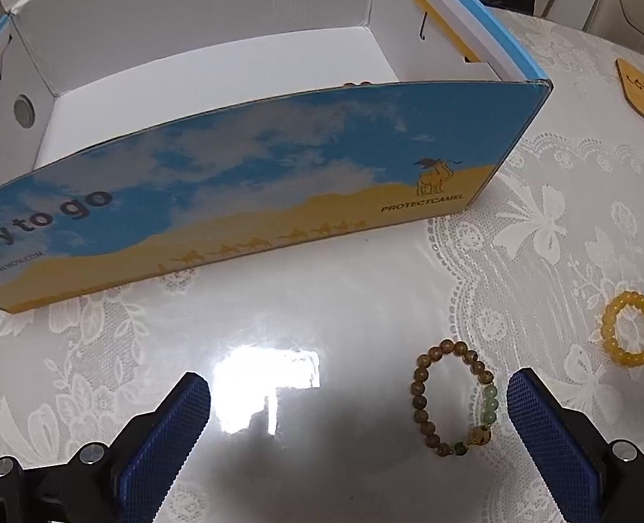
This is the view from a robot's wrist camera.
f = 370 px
<question>What is the distance between the camera and the table at pixel <360, 289> (cm)? Format: JSON</question>
<answer>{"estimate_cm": 21.3}</answer>
<question>Which is farther away in this picture, the point at <128, 37> or the open box at pixel <216, 194>? Format: JSON</question>
<answer>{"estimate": "point at <128, 37>"}</answer>
<question>Say the depth of the point at <613, 291>. Give it in cm. Format: JSON</question>
<answer>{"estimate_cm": 21.5}</answer>
